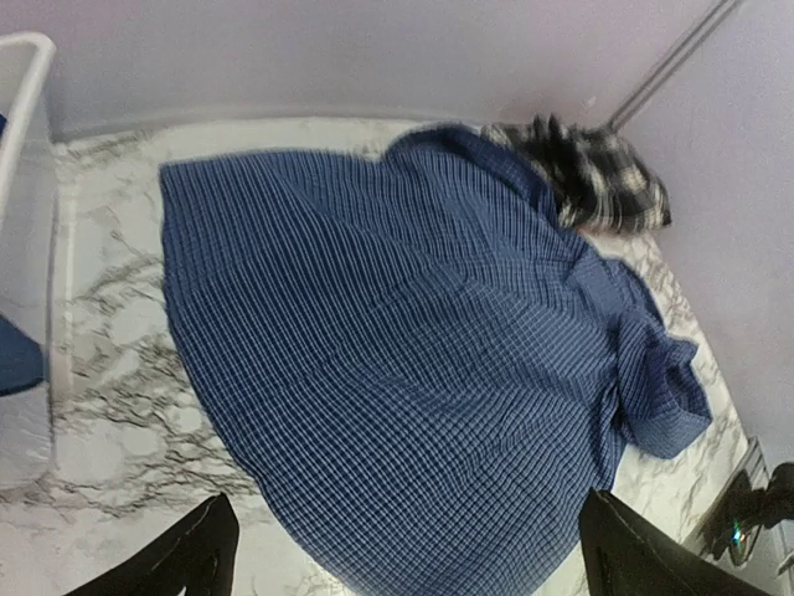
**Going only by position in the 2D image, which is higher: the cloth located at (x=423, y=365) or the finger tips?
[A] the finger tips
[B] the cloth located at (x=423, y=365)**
[B]

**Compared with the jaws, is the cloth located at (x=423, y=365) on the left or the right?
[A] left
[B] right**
[B]

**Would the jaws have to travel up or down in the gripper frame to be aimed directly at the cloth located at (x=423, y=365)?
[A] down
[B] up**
[A]

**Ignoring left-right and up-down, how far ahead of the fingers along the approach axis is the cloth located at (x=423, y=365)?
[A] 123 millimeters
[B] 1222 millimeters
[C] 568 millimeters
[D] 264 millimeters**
[D]

